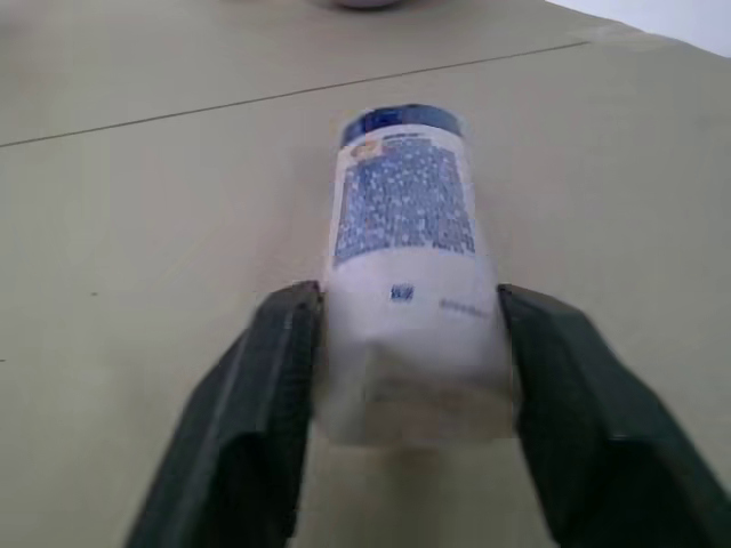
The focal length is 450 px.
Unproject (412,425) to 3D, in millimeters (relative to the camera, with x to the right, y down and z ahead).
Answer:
(10, 27, 81)

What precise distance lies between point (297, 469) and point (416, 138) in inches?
3.73

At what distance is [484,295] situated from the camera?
89mm

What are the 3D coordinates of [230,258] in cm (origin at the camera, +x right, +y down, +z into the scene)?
(-4.2, -0.5, 14.7)

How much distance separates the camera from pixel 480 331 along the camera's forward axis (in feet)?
0.27

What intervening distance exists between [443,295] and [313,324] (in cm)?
2.6

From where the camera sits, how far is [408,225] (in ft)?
0.33

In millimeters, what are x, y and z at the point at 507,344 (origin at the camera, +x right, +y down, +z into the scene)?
(28, 13, 84)

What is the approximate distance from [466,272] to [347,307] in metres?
0.03

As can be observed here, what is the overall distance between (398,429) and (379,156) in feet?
0.25

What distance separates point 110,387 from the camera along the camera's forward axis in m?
0.11

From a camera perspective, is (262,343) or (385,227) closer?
(262,343)

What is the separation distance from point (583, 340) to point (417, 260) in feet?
0.11

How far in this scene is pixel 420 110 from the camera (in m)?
0.14

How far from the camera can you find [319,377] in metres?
0.09

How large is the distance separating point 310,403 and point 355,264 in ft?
0.10

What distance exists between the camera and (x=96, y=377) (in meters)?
0.11

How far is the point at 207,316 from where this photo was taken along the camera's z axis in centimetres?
12.7

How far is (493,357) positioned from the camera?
0.08 metres

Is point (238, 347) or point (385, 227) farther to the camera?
point (385, 227)
